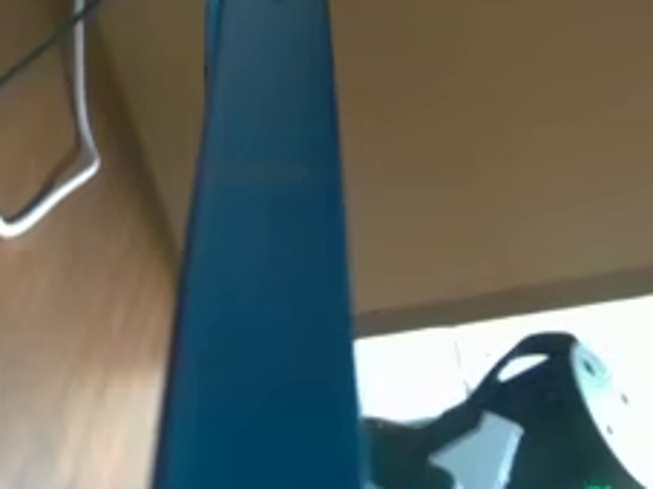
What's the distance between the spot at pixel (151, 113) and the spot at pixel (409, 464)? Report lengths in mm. 730 millimetres.
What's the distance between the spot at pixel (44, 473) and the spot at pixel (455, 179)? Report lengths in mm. 496 millimetres.
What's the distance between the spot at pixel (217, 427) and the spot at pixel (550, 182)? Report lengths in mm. 876 millimetres.
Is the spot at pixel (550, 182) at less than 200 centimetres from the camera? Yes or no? Yes.
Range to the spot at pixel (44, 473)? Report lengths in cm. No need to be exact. 60 centimetres.
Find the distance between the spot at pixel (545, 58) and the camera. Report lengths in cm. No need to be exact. 86 centimetres.
